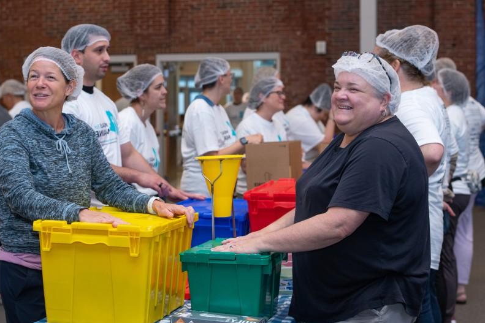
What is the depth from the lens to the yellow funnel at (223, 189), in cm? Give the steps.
Opposite edges: (220, 155), (220, 217)
Actual size across the line of sight: about 24.7 cm
Size in the image = 217 - 155 = 62 px
Focal length: about 690 px
Depth = focal length * actual size / size in the image = 690 * 24.7 / 62 = 274.9 cm
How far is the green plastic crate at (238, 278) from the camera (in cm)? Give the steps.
Opposite edges: (180, 257), (284, 257)
Actual size across the line of sight: about 32.3 cm
Size in the image = 284 - 180 = 104 px
Depth = focal length * actual size / size in the image = 690 * 32.3 / 104 = 214.3 cm
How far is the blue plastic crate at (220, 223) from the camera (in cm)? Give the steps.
Opposite edges: (177, 203), (247, 203)
Actual size across the line of sight: about 29.1 cm
Size in the image = 247 - 177 = 70 px
Depth = focal length * actual size / size in the image = 690 * 29.1 / 70 = 286.8 cm
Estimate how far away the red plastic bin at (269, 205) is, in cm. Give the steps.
Opposite edges: (294, 179), (250, 231)
Actual size across the line of sight: about 28.6 cm
Size in the image = sqrt((294 - 250)^2 + (231 - 179)^2) = 68 px
Depth = focal length * actual size / size in the image = 690 * 28.6 / 68 = 290.2 cm
